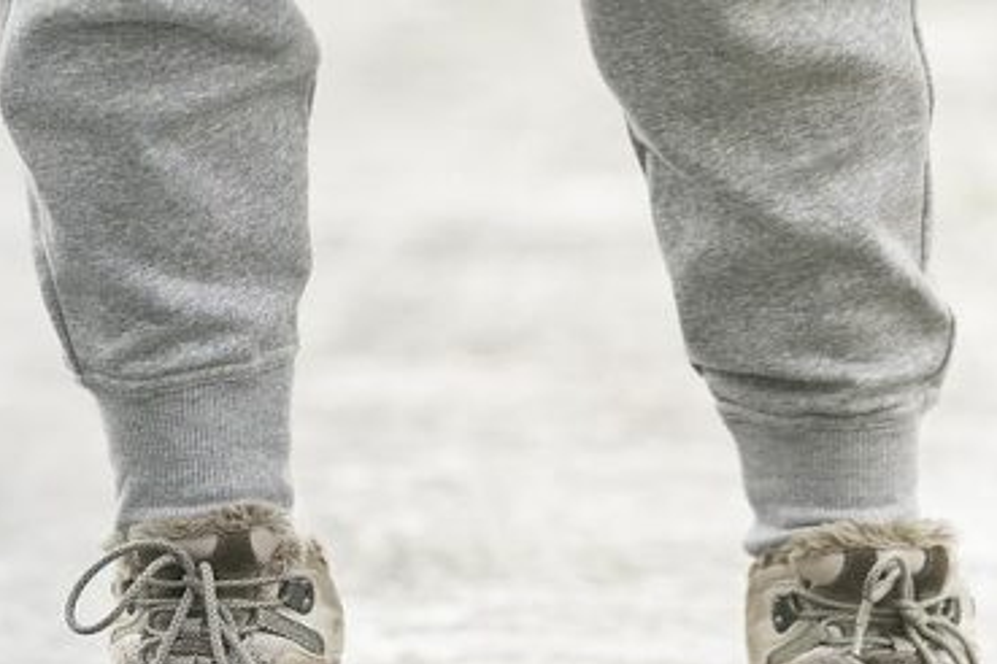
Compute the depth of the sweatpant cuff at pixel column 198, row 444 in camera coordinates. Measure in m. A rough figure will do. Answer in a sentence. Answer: The range from the camera to the sweatpant cuff at pixel column 198, row 444 is 1.94 m.
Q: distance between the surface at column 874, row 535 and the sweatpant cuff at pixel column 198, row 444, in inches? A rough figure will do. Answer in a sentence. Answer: Going straight from the surface at column 874, row 535 to the sweatpant cuff at pixel column 198, row 444 covers 13 in.
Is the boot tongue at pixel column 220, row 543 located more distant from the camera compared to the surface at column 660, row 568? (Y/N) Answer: N.
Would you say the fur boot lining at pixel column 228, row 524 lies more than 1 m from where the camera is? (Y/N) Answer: Y.
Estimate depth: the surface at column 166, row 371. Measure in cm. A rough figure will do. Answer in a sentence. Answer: Along the camera's viewing axis, the surface at column 166, row 371 is 192 cm out.
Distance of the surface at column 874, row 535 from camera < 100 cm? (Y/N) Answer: N.
